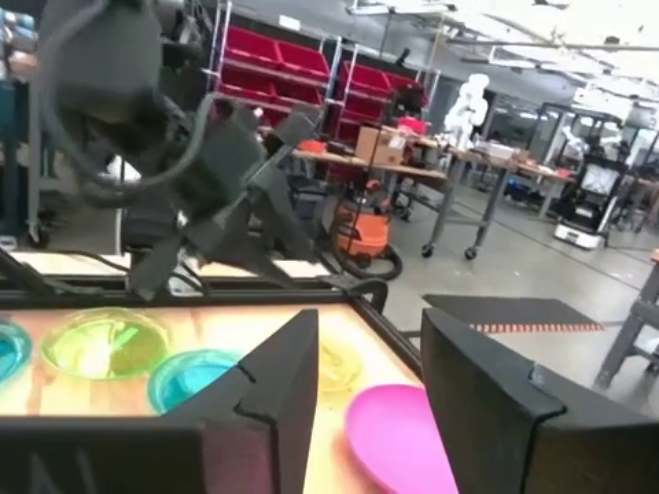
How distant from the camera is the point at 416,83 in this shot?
4.767m

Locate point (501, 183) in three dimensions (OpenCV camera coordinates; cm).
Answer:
(149.4, -55.3, 388.4)

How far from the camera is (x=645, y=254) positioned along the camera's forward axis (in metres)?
5.633

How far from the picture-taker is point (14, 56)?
218.7 cm

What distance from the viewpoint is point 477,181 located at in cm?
595.0

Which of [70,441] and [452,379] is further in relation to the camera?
[452,379]

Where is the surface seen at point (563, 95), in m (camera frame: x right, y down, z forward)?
(3.002, -1.946, 5.732)

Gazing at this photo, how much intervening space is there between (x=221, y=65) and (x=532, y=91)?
399.8 cm

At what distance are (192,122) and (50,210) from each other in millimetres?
3000

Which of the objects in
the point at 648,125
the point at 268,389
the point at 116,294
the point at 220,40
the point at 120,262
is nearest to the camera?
the point at 268,389

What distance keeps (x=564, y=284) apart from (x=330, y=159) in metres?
2.478

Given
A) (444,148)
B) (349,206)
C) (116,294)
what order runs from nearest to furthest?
(116,294) < (349,206) < (444,148)

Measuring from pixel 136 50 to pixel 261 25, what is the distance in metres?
4.520

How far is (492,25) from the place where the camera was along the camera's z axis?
17.754 feet

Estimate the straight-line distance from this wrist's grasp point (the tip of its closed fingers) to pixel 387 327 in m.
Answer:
0.673

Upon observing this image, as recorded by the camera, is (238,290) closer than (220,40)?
Yes

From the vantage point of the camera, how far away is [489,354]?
7.9cm

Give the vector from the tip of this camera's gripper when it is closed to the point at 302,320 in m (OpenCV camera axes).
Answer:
(-0.015, -0.003, -0.012)

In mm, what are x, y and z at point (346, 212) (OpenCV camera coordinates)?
(124, -254, 3264)

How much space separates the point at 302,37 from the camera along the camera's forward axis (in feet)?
14.650

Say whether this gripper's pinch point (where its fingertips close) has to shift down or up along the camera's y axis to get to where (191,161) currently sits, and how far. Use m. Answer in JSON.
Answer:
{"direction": "up", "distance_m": 0.076}

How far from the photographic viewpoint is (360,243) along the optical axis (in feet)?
10.553

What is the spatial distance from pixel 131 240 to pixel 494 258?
4.116m

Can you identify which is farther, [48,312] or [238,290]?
[238,290]

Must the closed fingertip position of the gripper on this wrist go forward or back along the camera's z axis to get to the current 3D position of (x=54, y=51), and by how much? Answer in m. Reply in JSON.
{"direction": "forward", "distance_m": 0.126}

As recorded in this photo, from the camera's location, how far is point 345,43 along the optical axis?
4624 mm

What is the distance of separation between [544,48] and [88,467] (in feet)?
21.639
